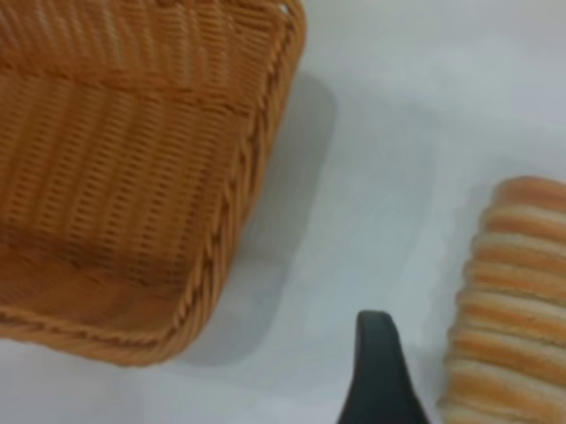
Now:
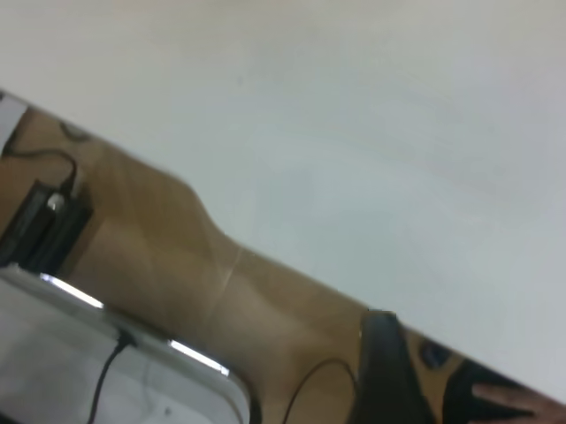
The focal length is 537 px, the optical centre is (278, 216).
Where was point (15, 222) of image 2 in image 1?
out of view
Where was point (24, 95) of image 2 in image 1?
out of view
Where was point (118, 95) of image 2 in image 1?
out of view
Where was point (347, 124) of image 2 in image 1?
out of view
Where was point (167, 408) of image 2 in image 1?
out of view
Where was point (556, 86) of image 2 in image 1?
out of view
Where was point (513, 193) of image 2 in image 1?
out of view
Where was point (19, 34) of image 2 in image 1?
out of view
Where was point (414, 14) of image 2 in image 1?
out of view
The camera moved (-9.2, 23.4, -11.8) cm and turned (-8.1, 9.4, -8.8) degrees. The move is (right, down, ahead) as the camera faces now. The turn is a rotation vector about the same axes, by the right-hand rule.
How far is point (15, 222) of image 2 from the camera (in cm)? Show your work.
Same point in image 1: out of view, so can't triangulate
Depth by eye ~ 107.1 cm
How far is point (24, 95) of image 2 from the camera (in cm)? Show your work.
Same point in image 1: out of view, so can't triangulate
Depth by eye ~ 41.4 cm
